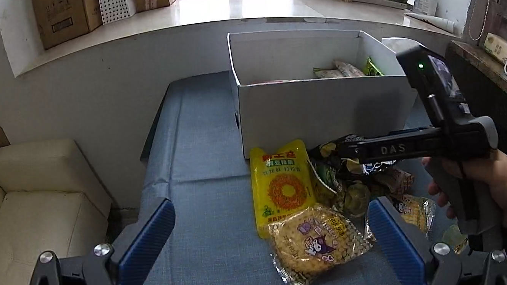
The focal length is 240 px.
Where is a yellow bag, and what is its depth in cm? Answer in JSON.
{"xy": [282, 191], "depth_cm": 27.6}
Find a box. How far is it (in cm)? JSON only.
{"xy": [314, 110], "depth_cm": 30.1}
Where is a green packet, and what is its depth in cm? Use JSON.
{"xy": [373, 69], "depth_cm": 41.8}
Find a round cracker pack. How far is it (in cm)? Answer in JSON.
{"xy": [316, 239], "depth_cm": 22.5}
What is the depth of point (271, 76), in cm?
48.0
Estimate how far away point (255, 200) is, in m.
0.28
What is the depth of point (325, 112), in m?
0.31
